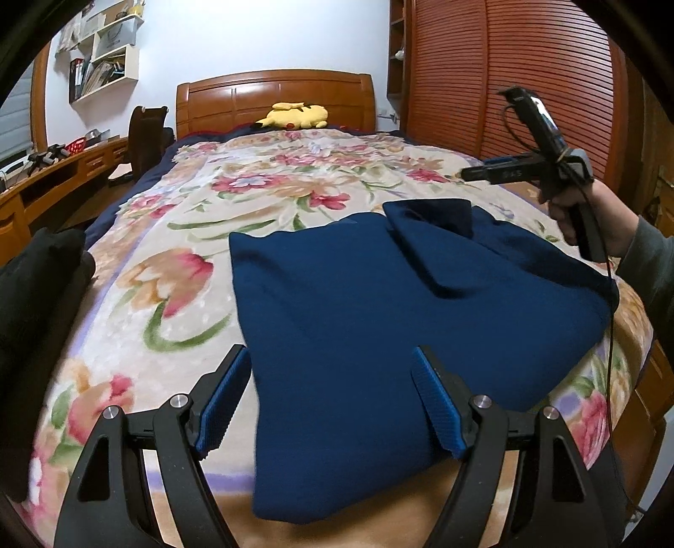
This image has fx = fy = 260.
Which of the spot at pixel (500, 417) and the spot at pixel (166, 289) is the camera farther from?
Answer:
the spot at pixel (166, 289)
Which of the spot at pixel (282, 401) and the spot at pixel (300, 132) is the camera farther from?
Answer:
the spot at pixel (300, 132)
Which of the spot at pixel (314, 91) and the spot at pixel (220, 338) is the camera farther from?
Answer:
the spot at pixel (314, 91)
